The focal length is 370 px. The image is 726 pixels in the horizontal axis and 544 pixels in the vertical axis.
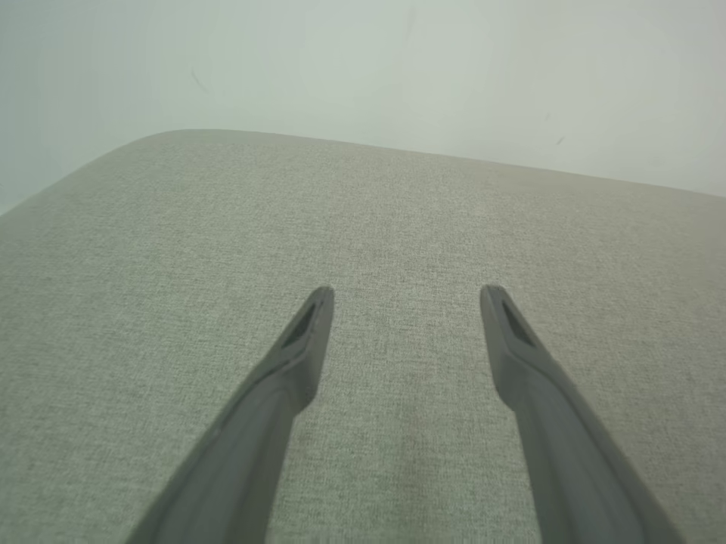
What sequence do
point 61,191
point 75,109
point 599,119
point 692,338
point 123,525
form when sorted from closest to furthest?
point 123,525 → point 692,338 → point 61,191 → point 599,119 → point 75,109

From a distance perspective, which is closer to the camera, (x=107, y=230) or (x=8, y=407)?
(x=8, y=407)

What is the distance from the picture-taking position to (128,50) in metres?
0.58

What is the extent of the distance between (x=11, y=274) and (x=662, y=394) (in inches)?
15.50

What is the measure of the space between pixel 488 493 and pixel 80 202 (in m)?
0.36

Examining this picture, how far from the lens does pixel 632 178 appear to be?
0.59 metres

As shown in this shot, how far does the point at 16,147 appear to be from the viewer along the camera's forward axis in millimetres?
692

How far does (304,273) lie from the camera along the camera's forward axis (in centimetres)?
23.7

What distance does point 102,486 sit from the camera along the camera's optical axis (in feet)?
0.49

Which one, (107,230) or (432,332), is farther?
(107,230)

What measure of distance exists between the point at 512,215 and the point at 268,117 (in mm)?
471

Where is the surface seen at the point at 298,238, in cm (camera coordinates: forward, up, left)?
(26.5, 2.4, 4.5)

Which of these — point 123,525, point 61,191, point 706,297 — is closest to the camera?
point 123,525

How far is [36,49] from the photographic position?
0.59 metres

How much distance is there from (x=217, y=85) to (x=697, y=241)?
0.67 meters

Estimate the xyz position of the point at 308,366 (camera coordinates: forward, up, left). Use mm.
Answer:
(87, -22, 13)

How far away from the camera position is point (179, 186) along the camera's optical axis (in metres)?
0.33

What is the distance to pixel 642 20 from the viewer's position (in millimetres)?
478

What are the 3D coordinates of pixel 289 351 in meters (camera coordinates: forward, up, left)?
(0.086, -0.018, 0.017)

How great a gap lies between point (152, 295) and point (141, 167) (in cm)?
20.2

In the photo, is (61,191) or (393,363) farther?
(61,191)

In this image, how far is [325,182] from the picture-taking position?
0.34 m

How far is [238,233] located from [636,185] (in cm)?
45.0
